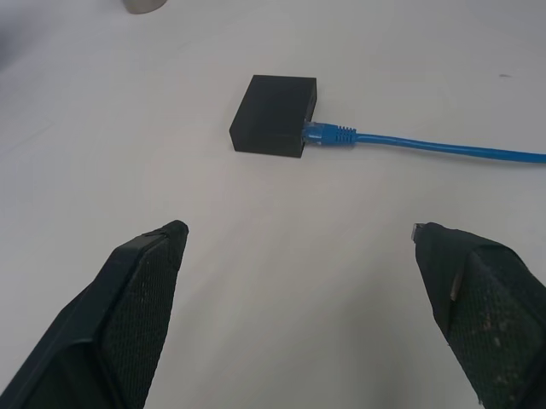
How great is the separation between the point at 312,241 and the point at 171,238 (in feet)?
0.303

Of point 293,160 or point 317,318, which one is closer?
point 317,318

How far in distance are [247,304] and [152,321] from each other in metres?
0.080

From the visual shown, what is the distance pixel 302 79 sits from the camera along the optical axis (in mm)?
215

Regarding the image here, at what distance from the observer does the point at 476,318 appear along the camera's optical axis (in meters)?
0.069

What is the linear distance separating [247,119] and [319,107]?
0.052 metres

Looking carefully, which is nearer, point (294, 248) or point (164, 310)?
point (164, 310)

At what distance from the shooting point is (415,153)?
0.621 ft

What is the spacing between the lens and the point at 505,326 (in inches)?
2.43

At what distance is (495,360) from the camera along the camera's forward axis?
6.4cm

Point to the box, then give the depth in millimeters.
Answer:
(275,114), 203 millimeters

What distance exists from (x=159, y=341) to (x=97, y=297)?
0.025 metres

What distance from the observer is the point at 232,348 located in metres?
0.132

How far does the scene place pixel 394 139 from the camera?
18.9cm

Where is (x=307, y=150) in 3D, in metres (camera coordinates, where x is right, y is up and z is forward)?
(0.021, 0.034, 0.206)

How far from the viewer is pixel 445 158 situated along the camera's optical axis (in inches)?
7.23

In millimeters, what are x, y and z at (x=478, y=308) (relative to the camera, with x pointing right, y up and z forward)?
(42, -21, 69)

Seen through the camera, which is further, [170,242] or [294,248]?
[294,248]
